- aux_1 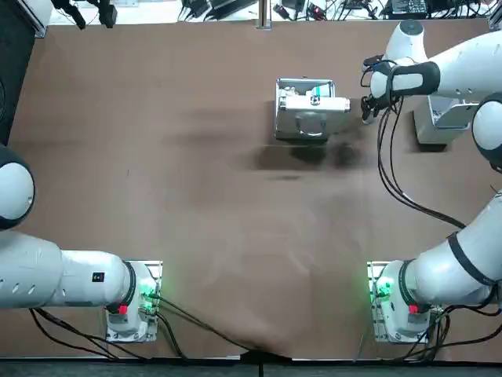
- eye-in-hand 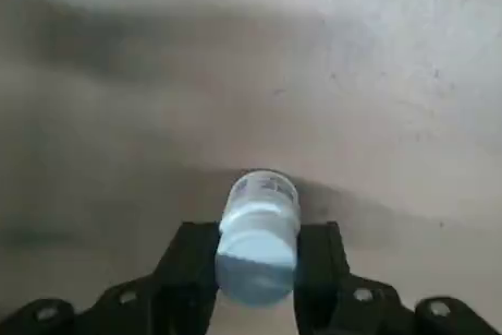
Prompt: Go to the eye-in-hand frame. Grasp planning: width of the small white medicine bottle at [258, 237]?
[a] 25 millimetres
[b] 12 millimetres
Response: a

